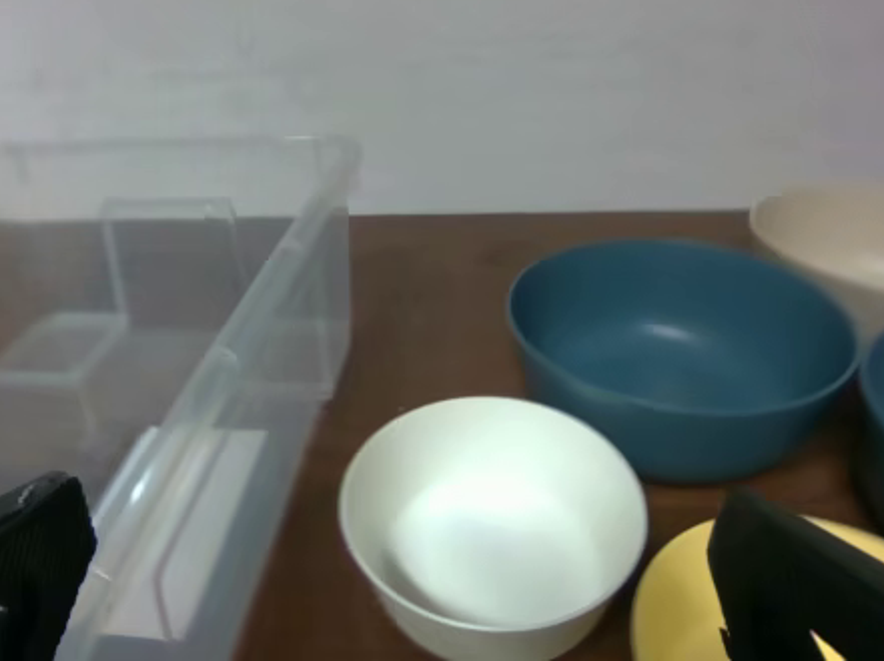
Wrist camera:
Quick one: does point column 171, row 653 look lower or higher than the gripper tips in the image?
lower
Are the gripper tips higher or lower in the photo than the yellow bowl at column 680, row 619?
higher
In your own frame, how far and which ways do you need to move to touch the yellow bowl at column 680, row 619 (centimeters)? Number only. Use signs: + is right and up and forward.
(+10.5, -13.4, +9.5)
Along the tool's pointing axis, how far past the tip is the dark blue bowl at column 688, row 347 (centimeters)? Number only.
27.7
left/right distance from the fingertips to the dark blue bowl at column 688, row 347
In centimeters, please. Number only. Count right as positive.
+18.0
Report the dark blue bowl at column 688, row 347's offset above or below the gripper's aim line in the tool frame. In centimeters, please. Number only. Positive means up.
-12.1
